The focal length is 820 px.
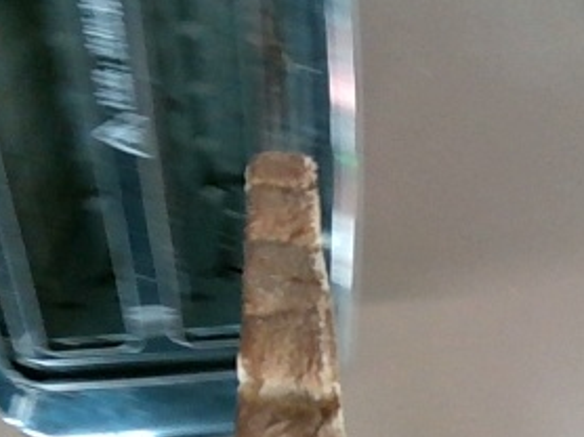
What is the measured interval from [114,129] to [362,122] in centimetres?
21.8

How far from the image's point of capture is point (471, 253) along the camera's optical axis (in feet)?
1.685

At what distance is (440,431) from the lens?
0.579m

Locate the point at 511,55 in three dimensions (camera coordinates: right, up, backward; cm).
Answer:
(12.2, 8.9, -45.8)

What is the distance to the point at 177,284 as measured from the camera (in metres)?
0.308

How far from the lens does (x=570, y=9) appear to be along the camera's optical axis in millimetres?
449

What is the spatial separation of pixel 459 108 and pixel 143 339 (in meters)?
0.244

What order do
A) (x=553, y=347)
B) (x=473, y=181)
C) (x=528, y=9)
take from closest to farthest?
(x=528, y=9) → (x=473, y=181) → (x=553, y=347)

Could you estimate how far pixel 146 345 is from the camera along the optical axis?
0.316 m

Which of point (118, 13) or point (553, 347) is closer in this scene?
point (118, 13)

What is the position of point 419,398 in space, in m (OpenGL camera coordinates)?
(0.091, -0.127, -0.564)

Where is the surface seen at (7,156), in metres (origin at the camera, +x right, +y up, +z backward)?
(-0.093, 0.019, -0.278)

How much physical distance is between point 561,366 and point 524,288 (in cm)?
7.6

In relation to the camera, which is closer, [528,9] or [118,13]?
[118,13]

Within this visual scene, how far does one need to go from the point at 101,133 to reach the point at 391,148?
9.24 inches

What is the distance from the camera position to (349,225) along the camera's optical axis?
30.7cm

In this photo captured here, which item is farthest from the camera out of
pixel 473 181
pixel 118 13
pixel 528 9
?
pixel 473 181

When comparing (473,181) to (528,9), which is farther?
(473,181)

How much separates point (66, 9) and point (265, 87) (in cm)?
6.5

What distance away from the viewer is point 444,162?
1.593ft

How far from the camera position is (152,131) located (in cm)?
28.3

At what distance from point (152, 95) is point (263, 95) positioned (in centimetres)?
3.7

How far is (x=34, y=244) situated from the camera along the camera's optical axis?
0.292 metres
